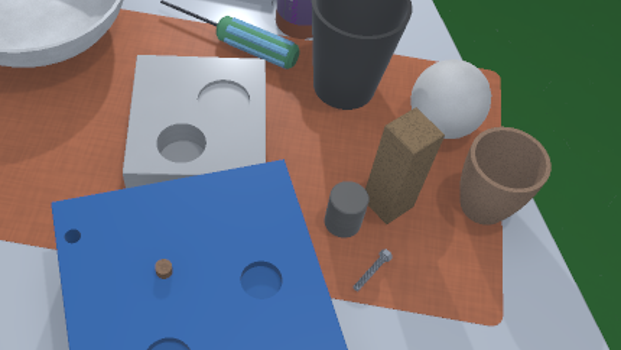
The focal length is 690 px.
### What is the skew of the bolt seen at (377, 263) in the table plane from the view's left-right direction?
51 deg

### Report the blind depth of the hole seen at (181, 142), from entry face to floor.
0.8 in

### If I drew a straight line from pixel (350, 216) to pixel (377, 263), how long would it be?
1.5 in

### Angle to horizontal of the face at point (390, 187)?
90 deg

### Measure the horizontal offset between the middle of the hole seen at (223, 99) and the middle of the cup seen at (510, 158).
7.9 in

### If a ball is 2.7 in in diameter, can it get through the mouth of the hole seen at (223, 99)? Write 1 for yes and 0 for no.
0

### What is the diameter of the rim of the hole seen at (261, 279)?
0.9 in

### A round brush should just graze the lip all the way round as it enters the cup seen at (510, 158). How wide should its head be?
1.9 in

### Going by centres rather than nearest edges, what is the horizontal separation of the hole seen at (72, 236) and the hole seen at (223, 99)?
6.2 in

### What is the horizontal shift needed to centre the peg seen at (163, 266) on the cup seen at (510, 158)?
9.4 in

